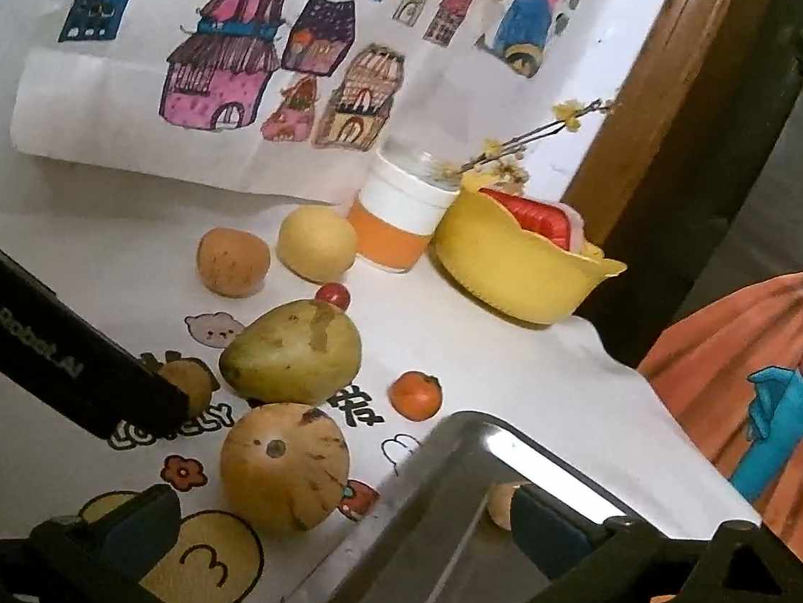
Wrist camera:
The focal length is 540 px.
Accounting for perspective, the smaller of the small beige fruit at pixel (317, 243) and the small orange fruit at pixel (417, 396) is the small orange fruit.
The vertical direction in the picture that takes the small orange fruit at pixel (417, 396) to the small beige fruit at pixel (317, 243) is up.
